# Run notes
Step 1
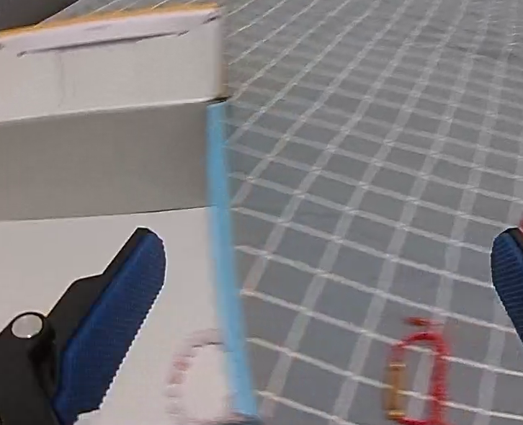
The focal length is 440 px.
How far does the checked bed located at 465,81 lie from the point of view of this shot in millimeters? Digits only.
536
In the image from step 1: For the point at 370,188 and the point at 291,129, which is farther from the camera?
point at 291,129
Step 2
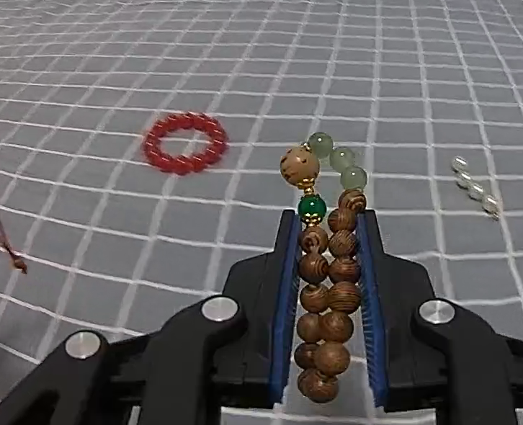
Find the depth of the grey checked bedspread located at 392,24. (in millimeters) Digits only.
523
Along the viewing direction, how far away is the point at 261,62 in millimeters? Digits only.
464
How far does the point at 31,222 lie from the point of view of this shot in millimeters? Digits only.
320
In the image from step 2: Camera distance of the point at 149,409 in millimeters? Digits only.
61
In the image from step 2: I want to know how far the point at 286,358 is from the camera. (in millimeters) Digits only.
78
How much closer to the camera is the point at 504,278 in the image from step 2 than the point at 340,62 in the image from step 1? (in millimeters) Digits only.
327
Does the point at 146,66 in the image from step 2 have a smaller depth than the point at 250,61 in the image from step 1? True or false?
True
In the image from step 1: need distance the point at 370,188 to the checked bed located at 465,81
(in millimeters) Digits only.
257
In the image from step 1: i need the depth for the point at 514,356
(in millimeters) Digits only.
289
